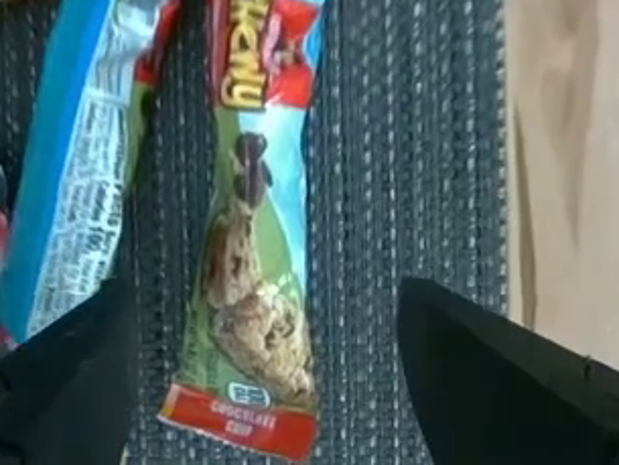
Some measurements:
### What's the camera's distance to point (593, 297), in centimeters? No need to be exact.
19 centimeters

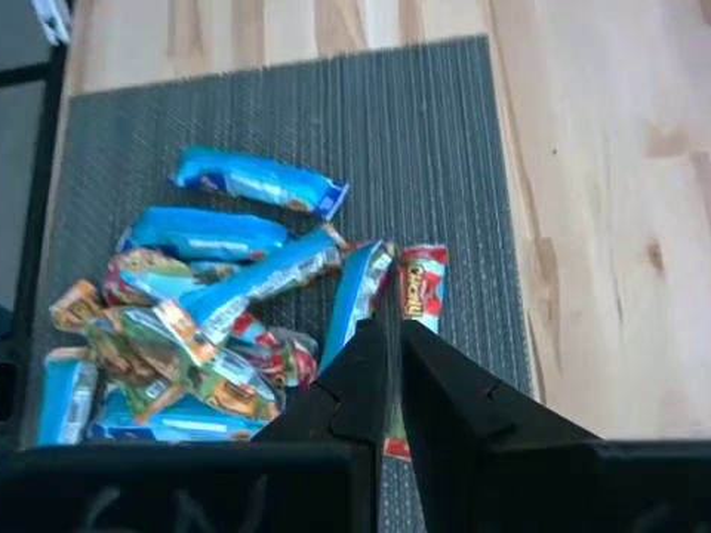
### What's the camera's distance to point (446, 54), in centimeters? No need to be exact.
37 centimeters

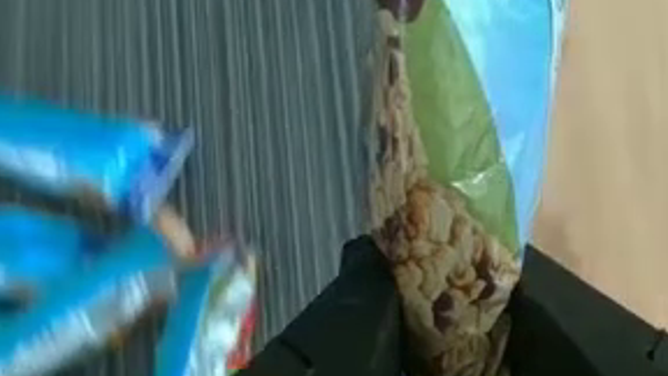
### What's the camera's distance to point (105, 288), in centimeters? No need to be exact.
27 centimeters

